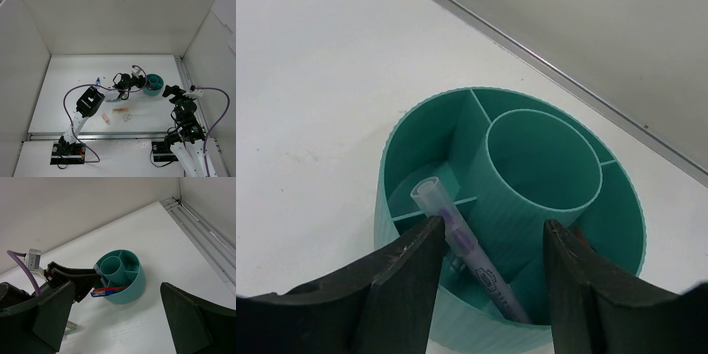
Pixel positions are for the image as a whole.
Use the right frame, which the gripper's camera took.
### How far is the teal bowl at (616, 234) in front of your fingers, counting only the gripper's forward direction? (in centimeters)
Looks like 3.2 centimeters.

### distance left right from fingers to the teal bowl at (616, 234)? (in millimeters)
74 millimeters to the right or so.

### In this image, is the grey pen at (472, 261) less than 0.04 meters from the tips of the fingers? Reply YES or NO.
YES

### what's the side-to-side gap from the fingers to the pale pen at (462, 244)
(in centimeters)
1.3 centimeters to the left.

